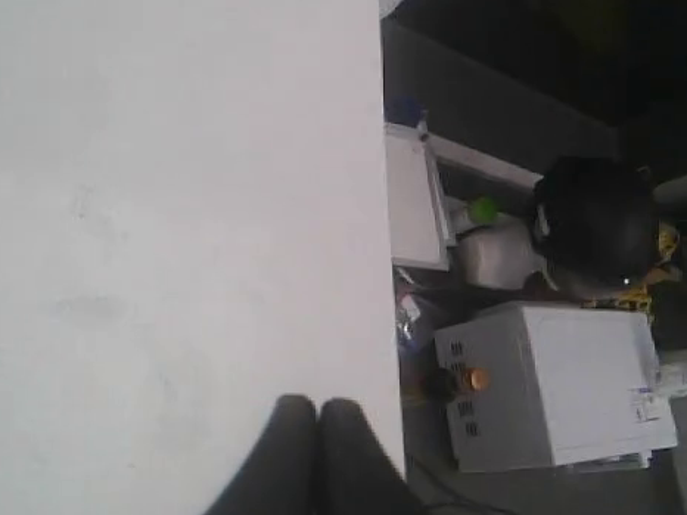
- Compute the norm of the vector from the spot at pixel <415, 101> to the spot at pixel <475, 450>.
(1) 0.78 m
(2) 0.44 m
(3) 1.38 m
(4) 0.25 m
- 1
- Let me know the depth of the spot at pixel <92, 230>.
(1) 0.36 m
(2) 0.21 m
(3) 0.07 m
(4) 0.12 m
- 1
- From where this photo was taken, how far away is the spot at pixel <475, 450>?
(1) 1.50 m
(2) 1.01 m
- 1
- Please report the distance between the lens and the spot at pixel <16, 185>.
(1) 0.16 m
(2) 0.75 m
(3) 0.34 m
- 3
